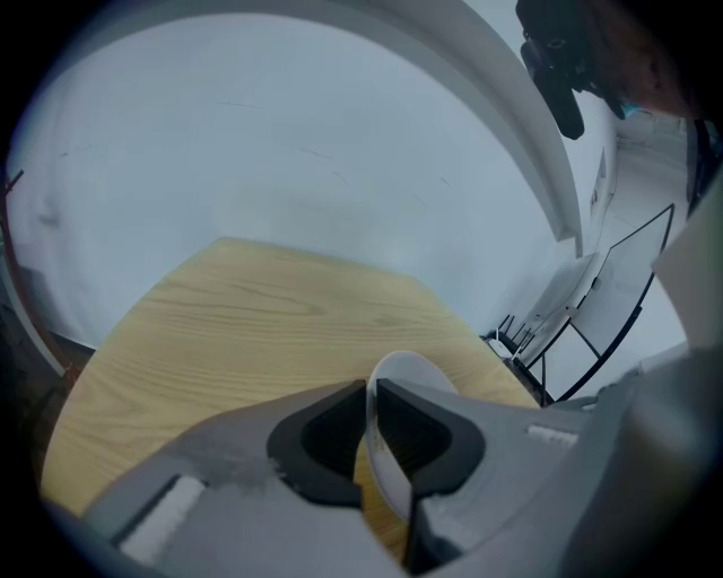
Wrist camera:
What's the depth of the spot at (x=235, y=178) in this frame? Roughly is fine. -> 27 centimeters
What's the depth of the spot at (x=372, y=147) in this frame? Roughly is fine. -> 32 centimeters
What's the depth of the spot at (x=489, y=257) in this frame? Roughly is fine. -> 62 centimeters
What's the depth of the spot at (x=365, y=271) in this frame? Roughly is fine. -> 42 centimeters
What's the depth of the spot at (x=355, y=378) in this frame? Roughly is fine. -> 16 centimeters
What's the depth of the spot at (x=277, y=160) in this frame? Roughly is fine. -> 28 centimeters
